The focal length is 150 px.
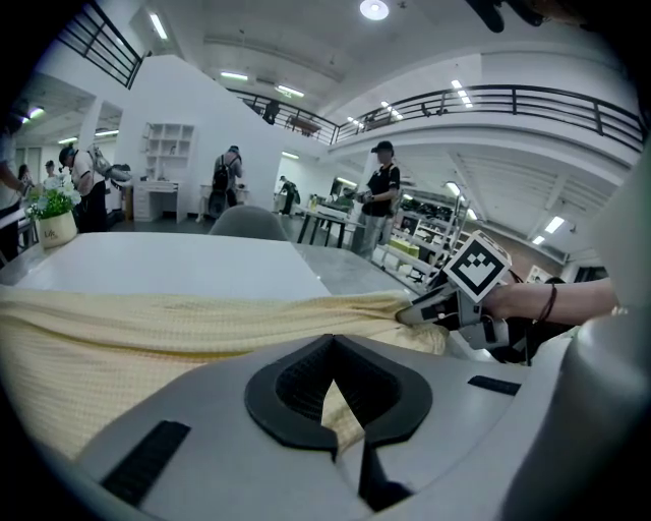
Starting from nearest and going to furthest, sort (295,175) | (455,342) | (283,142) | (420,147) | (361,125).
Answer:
(455,342)
(420,147)
(283,142)
(361,125)
(295,175)

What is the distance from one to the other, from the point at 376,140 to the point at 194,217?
14.222ft

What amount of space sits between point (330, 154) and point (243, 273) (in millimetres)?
5627

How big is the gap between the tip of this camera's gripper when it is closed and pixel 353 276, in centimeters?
30.3

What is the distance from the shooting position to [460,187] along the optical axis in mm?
2838

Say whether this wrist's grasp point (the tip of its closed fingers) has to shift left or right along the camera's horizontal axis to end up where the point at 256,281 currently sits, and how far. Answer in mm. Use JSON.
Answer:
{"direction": "left", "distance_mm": 146}

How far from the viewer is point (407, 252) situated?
10.432 feet

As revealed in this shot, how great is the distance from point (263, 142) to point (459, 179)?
468.0 cm

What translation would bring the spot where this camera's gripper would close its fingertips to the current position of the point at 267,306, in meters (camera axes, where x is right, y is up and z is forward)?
(-0.099, -0.016, 0.098)

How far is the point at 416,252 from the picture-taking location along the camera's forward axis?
125.77 inches

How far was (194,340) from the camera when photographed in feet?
0.411

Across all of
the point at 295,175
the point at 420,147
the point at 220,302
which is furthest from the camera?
the point at 295,175

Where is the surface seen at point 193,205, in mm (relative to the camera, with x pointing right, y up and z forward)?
(-2850, 1128, 2501)

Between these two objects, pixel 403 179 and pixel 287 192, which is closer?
pixel 403 179

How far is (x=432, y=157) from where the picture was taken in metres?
2.370

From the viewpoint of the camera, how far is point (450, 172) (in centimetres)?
277.6

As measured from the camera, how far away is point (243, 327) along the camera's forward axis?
0.551 ft

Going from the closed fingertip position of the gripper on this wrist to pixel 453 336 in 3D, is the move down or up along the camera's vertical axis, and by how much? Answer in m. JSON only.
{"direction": "down", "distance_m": 0.115}

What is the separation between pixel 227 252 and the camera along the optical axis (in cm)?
33.3

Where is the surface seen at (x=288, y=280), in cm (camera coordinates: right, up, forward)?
(-8.5, -4.4, 30.6)

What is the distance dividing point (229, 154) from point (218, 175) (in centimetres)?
42.2

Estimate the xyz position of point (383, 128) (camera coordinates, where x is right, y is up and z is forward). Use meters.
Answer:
(1.125, 2.735, 2.564)

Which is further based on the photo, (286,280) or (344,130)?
(344,130)

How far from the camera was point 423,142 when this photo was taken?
1994 mm

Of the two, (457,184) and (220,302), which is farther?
(457,184)

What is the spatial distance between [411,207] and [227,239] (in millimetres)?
2816

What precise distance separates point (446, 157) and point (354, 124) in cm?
340.8
